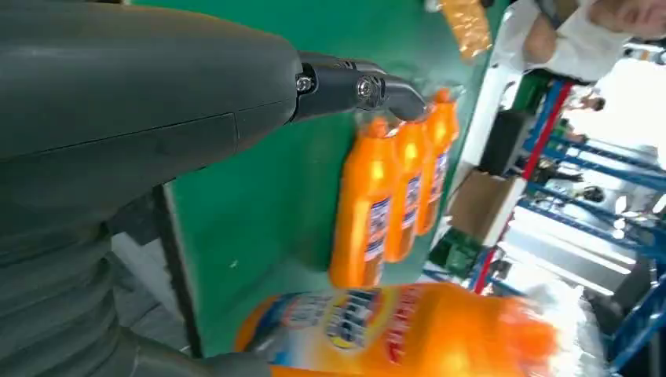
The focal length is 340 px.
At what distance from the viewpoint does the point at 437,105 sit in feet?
1.831

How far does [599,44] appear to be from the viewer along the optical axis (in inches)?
39.20

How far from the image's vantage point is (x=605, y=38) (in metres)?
0.984

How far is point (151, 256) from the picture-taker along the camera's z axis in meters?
0.943

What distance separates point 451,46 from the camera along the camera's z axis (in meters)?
0.603

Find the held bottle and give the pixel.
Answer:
[400,331]
